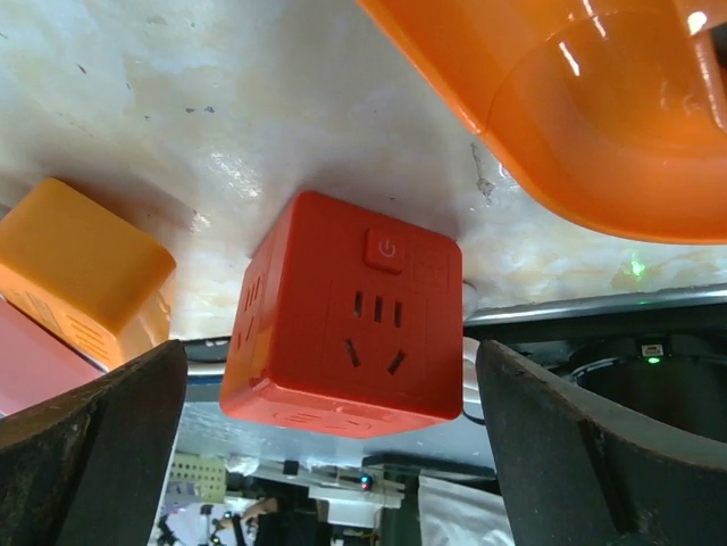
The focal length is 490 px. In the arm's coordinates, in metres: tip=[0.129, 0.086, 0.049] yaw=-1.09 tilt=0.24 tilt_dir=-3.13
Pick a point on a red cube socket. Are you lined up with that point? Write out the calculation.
Red cube socket: pixel (352, 317)
Spot straight below the gripper: (332, 344)
Gap right in the image ≈ 0.005 m
Gap up in the image ≈ 0.016 m
Image right, in the arm's axes = (cos(yaw), sin(yaw)) = (cos(-1.09), sin(-1.09)) = (0.462, -0.887)
Image up, in the arm's axes = (-sin(yaw), cos(yaw)) = (0.887, 0.462)
Move = gap right × image right + gap up × image up = 0.005 × (0.462, -0.887) + 0.016 × (0.887, 0.462) = (0.017, 0.003) m
Goal = tip + move = (0.129, 0.086) + (0.017, 0.003) = (0.146, 0.089) m
Length of the move = √(0.017² + 0.003²) = 0.017 m
Lined up (within 0.02 m)? 0.017 < 0.02, so yes
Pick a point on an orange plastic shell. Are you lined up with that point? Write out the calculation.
Orange plastic shell: pixel (602, 125)
Spot straight below the gripper: (332, 344)
Gap right in the image ≈ 0.047 m
Gap up in the image ≈ 0.077 m
Image right, in the arm's axes = (cos(yaw), sin(yaw)) = (cos(-1.09), sin(-1.09)) = (0.462, -0.887)
Image up, in the arm's axes = (-sin(yaw), cos(yaw)) = (0.887, 0.462)
Move = gap right × image right + gap up × image up = 0.047 × (0.462, -0.887) + 0.077 × (0.887, 0.462) = (0.090, -0.006) m
Goal = tip + move = (0.129, 0.086) + (0.090, -0.006) = (0.219, 0.080) m
Length of the move = √(0.090² + (-0.006)²) = 0.090 m
Lined up (within 0.02 m)? 0.090 ≥ 0.02, so no
